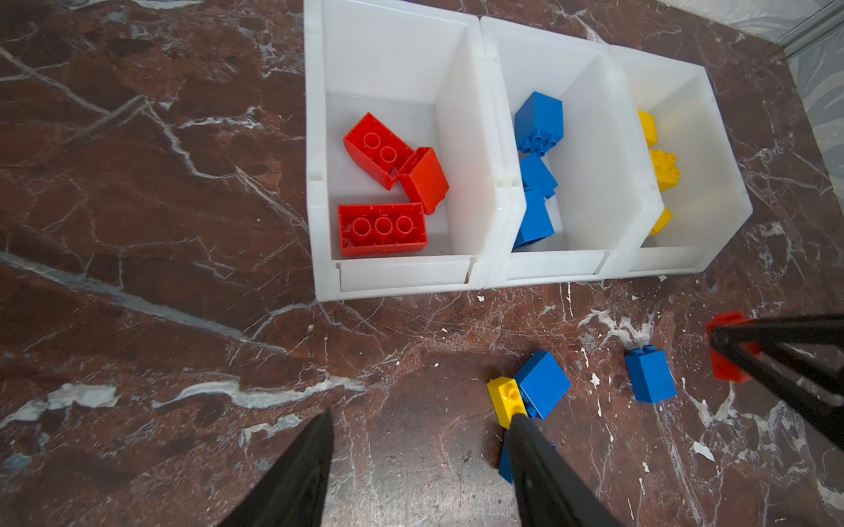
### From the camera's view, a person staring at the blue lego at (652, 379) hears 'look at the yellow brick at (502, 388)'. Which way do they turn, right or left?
left

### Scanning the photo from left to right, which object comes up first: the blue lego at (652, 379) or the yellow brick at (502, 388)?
the yellow brick

